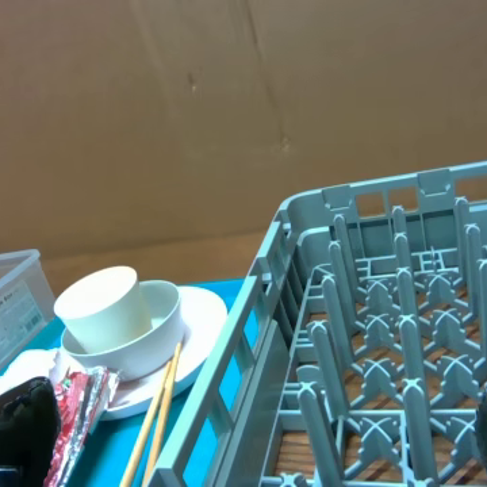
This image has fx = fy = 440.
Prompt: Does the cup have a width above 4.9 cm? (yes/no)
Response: Yes

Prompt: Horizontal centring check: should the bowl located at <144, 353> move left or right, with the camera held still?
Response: Right

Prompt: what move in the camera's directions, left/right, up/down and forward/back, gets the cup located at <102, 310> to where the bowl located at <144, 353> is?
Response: 2.9 cm to the right, 4.2 cm down, 2.2 cm forward

